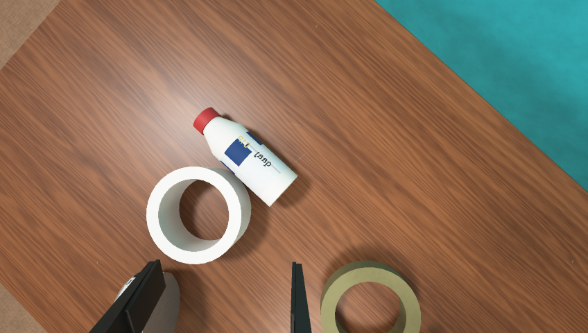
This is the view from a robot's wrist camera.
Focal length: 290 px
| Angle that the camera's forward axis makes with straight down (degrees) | 4 |
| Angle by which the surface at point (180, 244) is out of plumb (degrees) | 1 |
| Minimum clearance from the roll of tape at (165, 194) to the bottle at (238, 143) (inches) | 0.2 |
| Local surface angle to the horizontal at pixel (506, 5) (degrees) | 90 |
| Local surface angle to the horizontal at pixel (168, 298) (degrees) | 90 |
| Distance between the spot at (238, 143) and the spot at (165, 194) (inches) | 3.8 |
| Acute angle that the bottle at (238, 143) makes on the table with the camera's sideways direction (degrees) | 42 |
